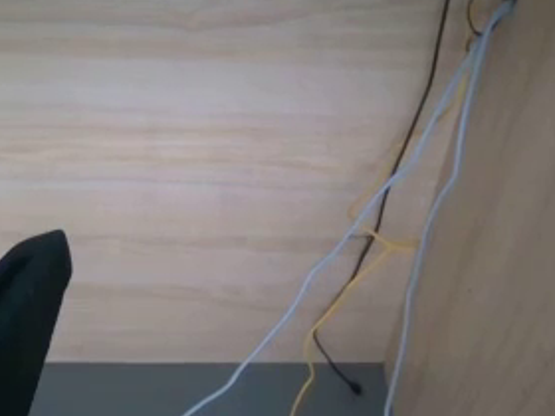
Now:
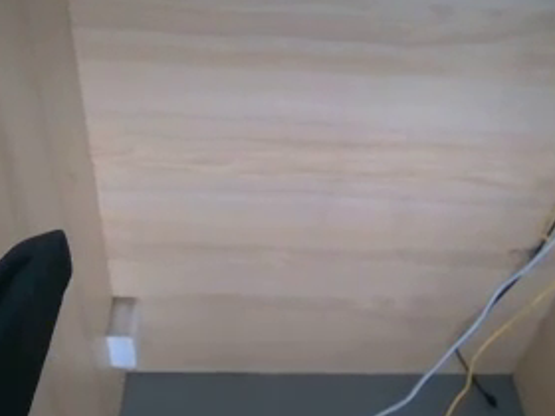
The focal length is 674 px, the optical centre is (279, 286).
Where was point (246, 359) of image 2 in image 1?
[110, 347]
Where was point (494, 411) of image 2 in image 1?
[358, 399]
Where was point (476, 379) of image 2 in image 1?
[337, 367]
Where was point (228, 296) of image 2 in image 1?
[74, 282]
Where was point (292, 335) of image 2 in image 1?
[149, 323]
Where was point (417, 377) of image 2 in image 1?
[285, 366]
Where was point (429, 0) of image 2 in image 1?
out of view
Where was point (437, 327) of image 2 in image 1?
[294, 316]
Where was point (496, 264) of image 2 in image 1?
[337, 251]
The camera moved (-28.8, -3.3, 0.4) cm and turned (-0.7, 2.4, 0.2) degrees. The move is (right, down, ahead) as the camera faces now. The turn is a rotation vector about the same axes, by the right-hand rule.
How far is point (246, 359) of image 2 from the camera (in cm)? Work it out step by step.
Same point in image 1: (110, 347)
Lens distortion: small
Without the rotation = (110, 347) rotated by (0.7, -2.4, -0.2) degrees = (80, 340)
Parallax in x = 80 - 246 = -166 px
Pixels from centre = 80 - 279 = -199 px
Depth = (focal length · move right - pixels from centre · move ahead) / parallax = (674 · (-28.8) - (-199) · 0.4) / (-166) = (-19411.2 - (-79.6)) / (-166) = -19331.6 / (-166) = 116.5 cm
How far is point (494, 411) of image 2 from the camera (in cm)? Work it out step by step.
Same point in image 1: (358, 399)
Lens distortion: small
Without the rotation = (358, 399) rotated by (0.7, -2.4, -0.2) degrees = (330, 390)
Parallax in x = 330 - 494 = -164 px
Pixels from centre = 330 - 279 = 51 px
Depth = (focal length · move right - pixels from centre · move ahead) / parallax = (674 · (-28.8) - 51 · 0.4) / (-164) = (-19411.2 - 20.4) / (-164) = -19431.6 / (-164) = 118.5 cm
